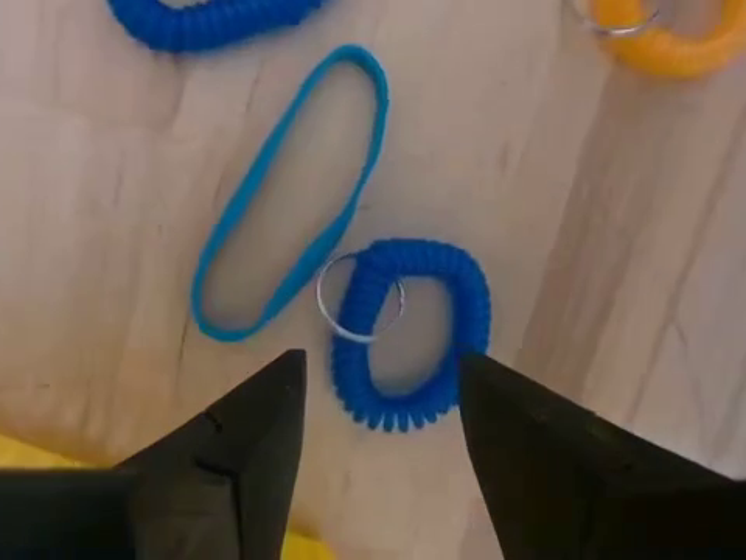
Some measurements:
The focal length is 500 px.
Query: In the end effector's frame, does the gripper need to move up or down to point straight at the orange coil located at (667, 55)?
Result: Up.
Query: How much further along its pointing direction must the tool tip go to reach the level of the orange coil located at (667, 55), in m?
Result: 0.056 metres.
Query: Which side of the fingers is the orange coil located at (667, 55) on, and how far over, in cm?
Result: 7.9 centimetres right.
